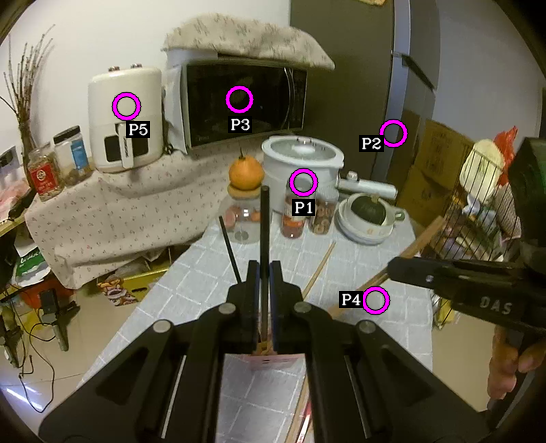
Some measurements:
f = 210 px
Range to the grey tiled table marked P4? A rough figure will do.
I'd estimate 38 cm.

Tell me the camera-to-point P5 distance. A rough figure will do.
40 cm or so.

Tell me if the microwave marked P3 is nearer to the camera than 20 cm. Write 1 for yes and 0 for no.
0

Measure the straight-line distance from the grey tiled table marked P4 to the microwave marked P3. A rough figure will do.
Somewhere around 63 cm.

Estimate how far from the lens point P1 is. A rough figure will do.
Roughly 47 cm from the viewpoint.

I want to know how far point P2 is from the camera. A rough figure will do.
Estimated at 62 cm.

